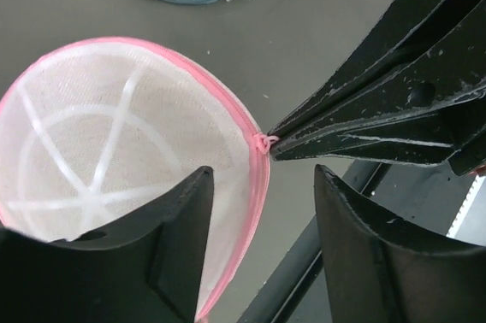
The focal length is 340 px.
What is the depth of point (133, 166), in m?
0.162
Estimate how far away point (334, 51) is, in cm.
38.2
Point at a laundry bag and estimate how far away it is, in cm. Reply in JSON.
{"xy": [110, 120], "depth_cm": 16.4}
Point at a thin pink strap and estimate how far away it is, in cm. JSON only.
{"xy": [264, 141], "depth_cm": 15.5}
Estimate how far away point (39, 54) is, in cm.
27.1
